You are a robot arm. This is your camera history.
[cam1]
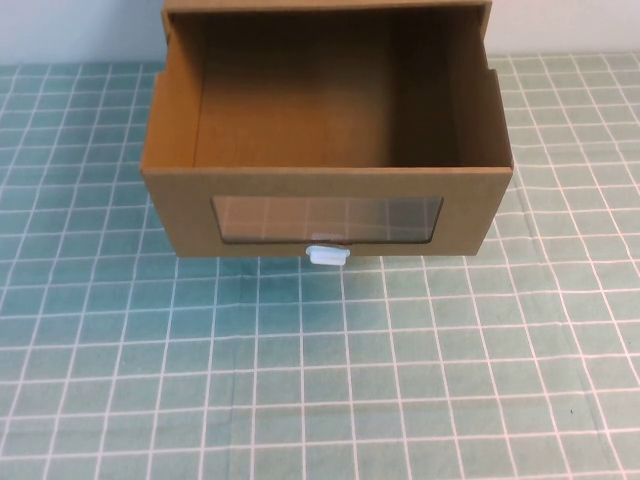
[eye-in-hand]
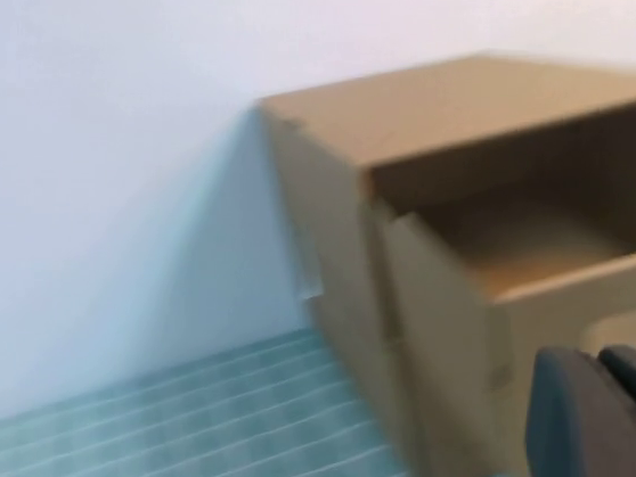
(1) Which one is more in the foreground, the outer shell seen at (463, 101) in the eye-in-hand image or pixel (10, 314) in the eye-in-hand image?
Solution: outer shell seen at (463, 101) in the eye-in-hand image
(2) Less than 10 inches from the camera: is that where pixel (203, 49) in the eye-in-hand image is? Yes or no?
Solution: no
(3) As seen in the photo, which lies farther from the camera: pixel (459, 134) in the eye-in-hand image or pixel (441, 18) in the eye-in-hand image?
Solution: pixel (441, 18) in the eye-in-hand image
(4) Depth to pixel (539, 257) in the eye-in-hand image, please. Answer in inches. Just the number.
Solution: 21.7
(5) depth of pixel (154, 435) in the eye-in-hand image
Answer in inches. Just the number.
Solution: 27.1
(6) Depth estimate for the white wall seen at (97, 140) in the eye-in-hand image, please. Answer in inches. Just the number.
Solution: 27.1
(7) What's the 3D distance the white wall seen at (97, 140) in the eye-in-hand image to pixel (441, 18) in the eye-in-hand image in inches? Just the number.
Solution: 14.7
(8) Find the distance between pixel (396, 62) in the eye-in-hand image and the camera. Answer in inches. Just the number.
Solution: 28.9
